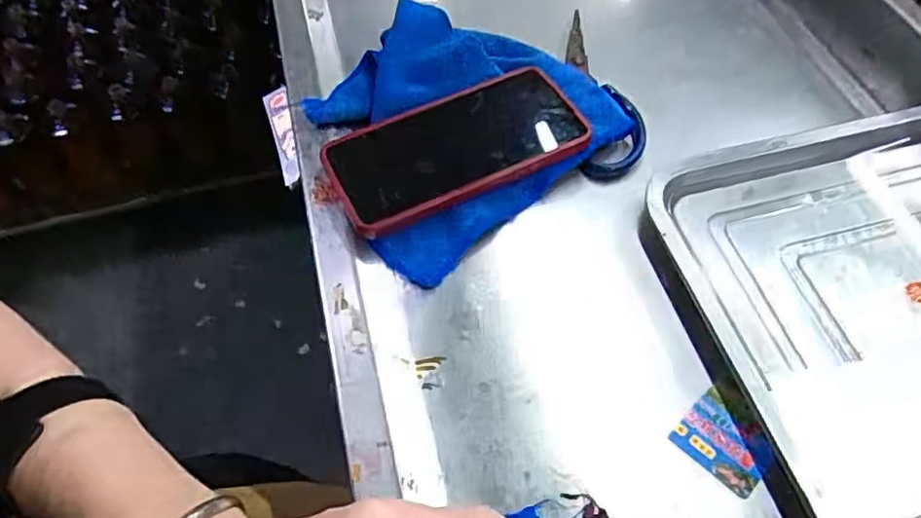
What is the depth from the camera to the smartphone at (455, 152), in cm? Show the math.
Edges: (335, 195), (569, 101)
Real size across the line of sight ~ 16.4 cm
Size in pixels = sqrt((569 - 335)**2 + (195 - 101)**2) = 252 px
Focal length ~ 620 px
Depth = focal length * real size / size in pixels = 620 * 16.4 / 252 = 40.3 cm
